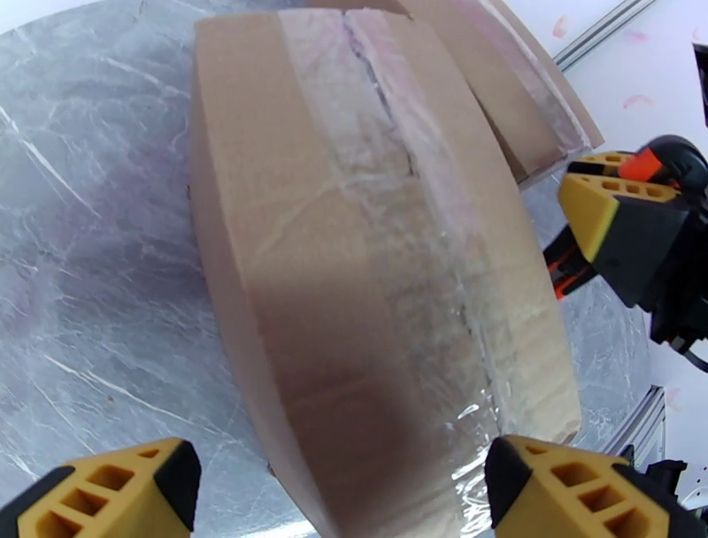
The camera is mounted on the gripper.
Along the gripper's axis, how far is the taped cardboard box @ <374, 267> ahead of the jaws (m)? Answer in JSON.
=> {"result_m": 0.047}
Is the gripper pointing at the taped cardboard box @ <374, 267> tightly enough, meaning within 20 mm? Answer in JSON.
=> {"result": false}
